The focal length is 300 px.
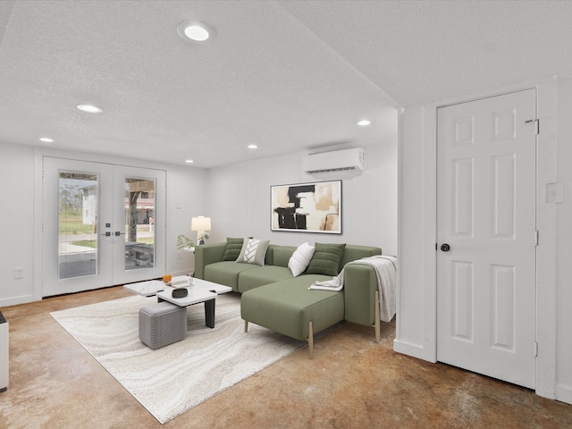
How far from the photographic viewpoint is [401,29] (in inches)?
58.9

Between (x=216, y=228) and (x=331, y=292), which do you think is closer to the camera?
(x=331, y=292)

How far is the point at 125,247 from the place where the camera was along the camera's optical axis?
5289mm

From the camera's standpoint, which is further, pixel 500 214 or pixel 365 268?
pixel 365 268

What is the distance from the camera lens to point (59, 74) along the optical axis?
6.99ft

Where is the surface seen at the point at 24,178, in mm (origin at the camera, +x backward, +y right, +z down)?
(-4312, -3775, -523)

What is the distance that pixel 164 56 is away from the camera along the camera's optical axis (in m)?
1.91

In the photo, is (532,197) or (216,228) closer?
(532,197)

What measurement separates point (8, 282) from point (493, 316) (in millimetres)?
5761

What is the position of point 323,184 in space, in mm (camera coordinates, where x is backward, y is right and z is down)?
(-4500, 572, -451)

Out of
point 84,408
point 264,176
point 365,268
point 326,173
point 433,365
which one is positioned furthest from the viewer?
point 264,176

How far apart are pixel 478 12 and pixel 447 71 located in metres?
0.59

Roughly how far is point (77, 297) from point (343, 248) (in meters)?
4.05

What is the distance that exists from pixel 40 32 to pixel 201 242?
4620 mm

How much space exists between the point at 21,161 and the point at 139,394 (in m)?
4.10

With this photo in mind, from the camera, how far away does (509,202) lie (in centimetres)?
219

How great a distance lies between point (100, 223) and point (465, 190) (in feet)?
17.1

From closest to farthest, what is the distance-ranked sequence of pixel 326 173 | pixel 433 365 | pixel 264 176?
pixel 433 365
pixel 326 173
pixel 264 176

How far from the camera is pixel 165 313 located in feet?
9.27

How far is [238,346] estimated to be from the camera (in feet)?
9.25

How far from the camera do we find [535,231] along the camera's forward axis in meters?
2.08

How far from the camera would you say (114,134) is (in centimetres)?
373

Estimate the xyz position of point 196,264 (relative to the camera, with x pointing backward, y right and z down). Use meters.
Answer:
(-5.03, -1.51, 0.84)
